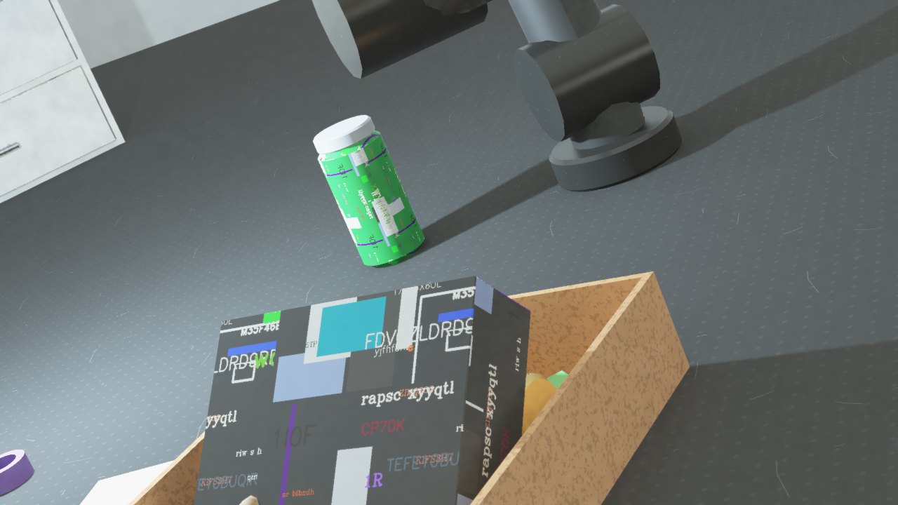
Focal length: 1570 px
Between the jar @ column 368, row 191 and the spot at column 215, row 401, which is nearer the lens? The spot at column 215, row 401 sits closer.
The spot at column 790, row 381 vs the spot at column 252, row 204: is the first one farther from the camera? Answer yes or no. No
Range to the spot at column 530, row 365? Close to 1.14 meters.
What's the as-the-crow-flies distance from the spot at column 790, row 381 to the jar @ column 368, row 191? I'd say 0.62 meters.
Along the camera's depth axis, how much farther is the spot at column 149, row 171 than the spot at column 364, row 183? 0.97 meters more distance.
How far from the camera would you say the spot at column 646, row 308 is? The camera is 1.05 meters from the spot at column 646, row 308.
